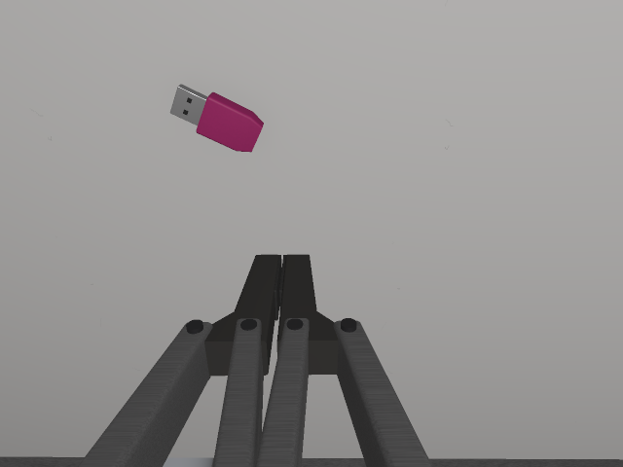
The camera is separated from the point at (19, 359) by 0.252 metres.
From the lens, the point at (312, 187) is about 0.179 metres away.
The straight-line distance between the point at (526, 423) and the USB stick at pixel (218, 119) is 0.333 metres.
